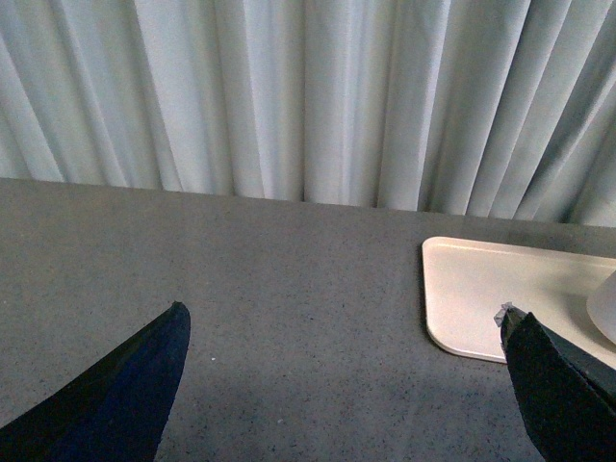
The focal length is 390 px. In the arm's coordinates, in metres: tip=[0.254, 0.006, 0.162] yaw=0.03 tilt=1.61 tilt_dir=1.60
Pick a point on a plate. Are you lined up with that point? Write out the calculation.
Plate: at (472, 290)
Going straight down, the gripper lands: below the picture
Offset right in the picture ≈ 0.209 m
Offset up in the picture ≈ 0.322 m
Picture right, in the arm's axes = (cos(yaw), sin(yaw)) = (cos(0.03), sin(0.03)) = (1.000, 0.030)
Picture up, in the arm's axes = (-sin(yaw), cos(yaw)) = (-0.030, 1.000)
Move = offset right × picture right + offset up × picture up = 0.209 × (1.000, 0.030) + 0.322 × (-0.030, 1.000) = (0.199, 0.328) m
Goal = tip + move = (0.254, 0.006) + (0.199, 0.328) = (0.453, 0.334) m
Length of the move = √(0.199² + 0.328²) = 0.384 m
Lined up (within 0.02 m)? 0.384 ≥ 0.02, so no
